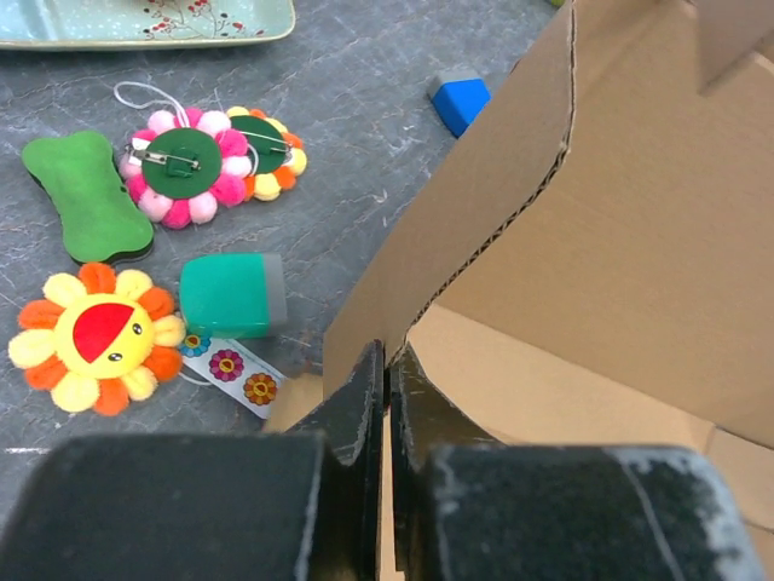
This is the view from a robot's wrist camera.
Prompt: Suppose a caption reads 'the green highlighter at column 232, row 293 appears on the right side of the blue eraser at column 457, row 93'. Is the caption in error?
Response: Yes.

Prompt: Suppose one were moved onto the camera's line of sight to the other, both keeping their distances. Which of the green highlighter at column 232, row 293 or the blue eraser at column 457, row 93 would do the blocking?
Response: The green highlighter.

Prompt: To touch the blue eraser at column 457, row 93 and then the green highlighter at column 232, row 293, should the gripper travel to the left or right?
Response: Left.

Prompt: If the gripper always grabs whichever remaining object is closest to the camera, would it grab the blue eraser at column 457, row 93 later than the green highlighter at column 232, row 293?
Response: Yes.

